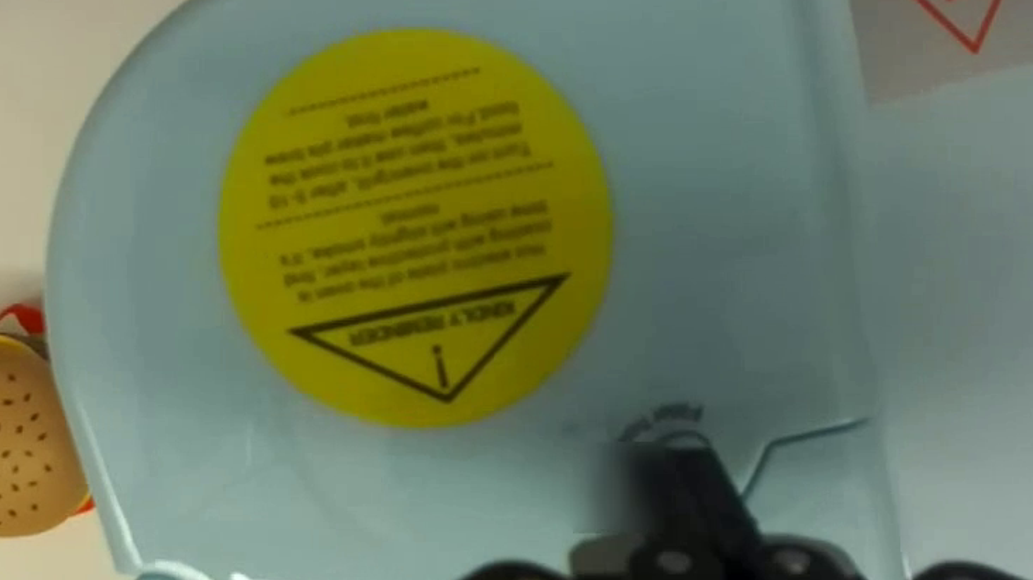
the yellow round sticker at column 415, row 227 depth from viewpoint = 169 millimeters.
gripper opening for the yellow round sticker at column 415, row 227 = 65 millimeters.
